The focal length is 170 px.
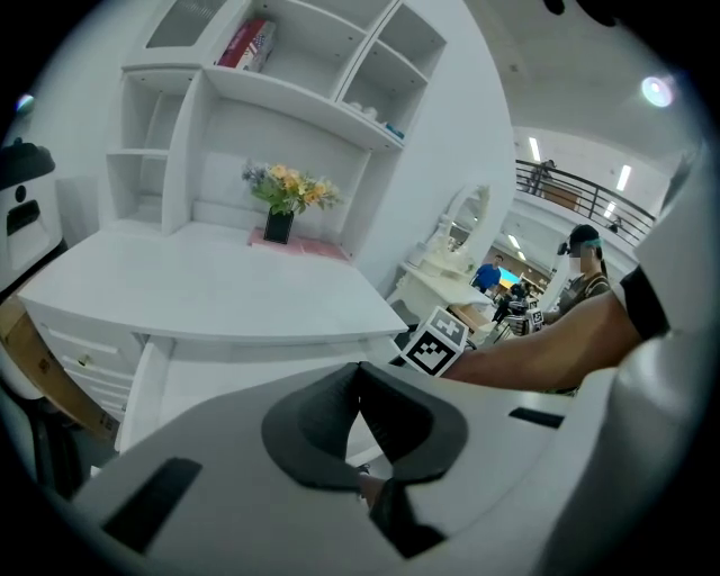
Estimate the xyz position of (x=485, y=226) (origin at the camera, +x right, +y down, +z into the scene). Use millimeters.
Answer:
(1331, -601, 1497)

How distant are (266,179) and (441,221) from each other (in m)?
1.15

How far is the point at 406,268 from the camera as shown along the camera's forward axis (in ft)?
3.81

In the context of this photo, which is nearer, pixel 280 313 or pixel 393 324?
pixel 280 313

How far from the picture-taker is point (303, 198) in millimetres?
454

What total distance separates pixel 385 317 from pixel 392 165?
0.57 m

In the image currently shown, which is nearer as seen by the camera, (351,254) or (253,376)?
(253,376)

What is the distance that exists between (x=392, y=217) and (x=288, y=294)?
2.607ft

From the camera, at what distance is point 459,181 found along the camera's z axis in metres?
1.03

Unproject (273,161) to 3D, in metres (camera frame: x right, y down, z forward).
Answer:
(-0.349, -0.502, 0.565)

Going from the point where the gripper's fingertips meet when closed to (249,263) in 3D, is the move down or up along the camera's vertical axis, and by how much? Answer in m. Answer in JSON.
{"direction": "up", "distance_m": 0.110}

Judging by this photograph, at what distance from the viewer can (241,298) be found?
316mm

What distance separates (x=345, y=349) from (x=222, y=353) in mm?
325

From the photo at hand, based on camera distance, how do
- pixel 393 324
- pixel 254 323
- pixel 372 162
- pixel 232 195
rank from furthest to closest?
pixel 372 162, pixel 232 195, pixel 393 324, pixel 254 323

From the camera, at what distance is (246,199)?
597 mm

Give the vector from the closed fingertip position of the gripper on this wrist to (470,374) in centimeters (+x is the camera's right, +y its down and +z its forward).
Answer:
(15.9, 8.2, 9.9)

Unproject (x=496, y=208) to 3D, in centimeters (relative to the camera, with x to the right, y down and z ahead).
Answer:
(150.3, -82.0, 146.4)

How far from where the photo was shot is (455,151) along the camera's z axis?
2.858ft

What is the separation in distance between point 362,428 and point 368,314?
0.28 m

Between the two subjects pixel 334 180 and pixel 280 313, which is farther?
pixel 334 180

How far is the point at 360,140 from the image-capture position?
58.5 centimetres

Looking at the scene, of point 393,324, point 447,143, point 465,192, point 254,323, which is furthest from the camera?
point 465,192

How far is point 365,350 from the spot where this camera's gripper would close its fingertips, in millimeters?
430

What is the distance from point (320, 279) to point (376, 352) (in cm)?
29.3

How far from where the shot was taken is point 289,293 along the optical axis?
0.40 meters

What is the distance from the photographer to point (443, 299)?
35.93 inches

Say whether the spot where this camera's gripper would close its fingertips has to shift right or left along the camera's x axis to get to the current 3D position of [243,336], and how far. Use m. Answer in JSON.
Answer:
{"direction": "left", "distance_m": 0.204}
